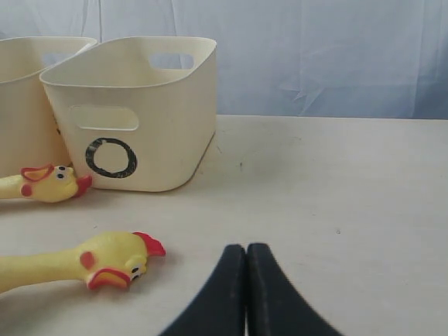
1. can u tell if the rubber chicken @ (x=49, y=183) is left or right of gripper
left
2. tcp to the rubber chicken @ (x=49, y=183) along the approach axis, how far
31.4 cm
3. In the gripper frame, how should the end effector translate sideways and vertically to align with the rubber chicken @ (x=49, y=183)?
left: 22.6 cm / down: 10.0 cm
